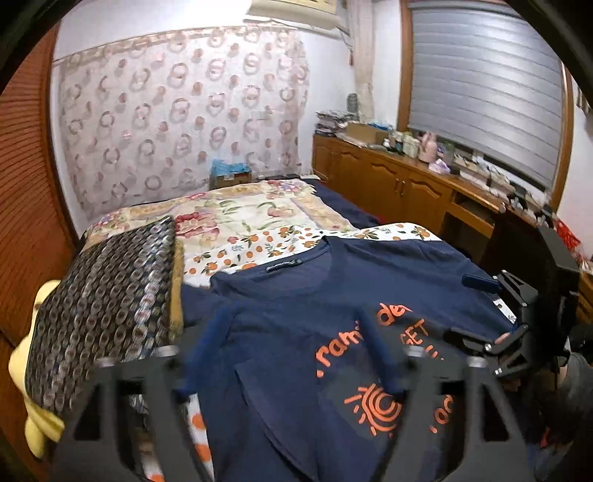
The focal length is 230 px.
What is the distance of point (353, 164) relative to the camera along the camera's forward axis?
1.726 m

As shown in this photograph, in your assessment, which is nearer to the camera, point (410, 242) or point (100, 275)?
point (100, 275)

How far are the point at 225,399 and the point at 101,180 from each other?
1.968 metres

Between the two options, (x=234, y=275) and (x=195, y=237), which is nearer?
(x=234, y=275)

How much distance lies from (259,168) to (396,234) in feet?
5.646

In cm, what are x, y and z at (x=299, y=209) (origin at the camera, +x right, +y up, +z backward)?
(4.1, 19.8, -105.4)

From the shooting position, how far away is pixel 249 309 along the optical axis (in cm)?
26.7

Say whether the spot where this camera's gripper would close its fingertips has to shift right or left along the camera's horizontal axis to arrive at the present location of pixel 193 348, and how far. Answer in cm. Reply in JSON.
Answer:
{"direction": "left", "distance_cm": 3.7}

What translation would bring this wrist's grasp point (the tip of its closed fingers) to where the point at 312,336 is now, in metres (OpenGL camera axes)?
(0.026, -0.060, -0.116)

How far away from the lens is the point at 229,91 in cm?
146.7

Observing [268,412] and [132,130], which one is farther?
[132,130]

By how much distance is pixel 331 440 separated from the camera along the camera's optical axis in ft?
0.495

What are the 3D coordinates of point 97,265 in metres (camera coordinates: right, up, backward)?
(-0.235, -0.016, -0.208)

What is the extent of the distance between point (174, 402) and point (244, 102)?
2.005 m

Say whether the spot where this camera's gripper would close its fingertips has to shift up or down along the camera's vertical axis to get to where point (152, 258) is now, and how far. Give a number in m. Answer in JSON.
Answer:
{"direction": "up", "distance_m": 0.028}

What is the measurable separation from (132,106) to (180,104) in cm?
39.5

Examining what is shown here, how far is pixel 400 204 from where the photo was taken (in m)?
1.437

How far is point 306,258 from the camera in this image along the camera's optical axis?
1.192 ft

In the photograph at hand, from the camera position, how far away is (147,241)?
0.820 ft

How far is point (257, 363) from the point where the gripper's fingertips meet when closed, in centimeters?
12.2

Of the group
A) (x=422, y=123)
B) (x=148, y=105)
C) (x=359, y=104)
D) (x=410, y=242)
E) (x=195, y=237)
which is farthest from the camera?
(x=359, y=104)

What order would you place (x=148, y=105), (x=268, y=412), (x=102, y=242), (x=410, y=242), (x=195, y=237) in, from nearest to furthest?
(x=268, y=412)
(x=102, y=242)
(x=410, y=242)
(x=195, y=237)
(x=148, y=105)

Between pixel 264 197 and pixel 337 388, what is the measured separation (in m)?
1.061

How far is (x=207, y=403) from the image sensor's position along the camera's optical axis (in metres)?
0.172

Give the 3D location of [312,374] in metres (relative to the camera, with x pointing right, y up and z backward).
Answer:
(0.022, -0.123, -0.209)

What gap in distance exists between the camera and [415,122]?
1492 mm

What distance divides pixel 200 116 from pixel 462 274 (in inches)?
74.38
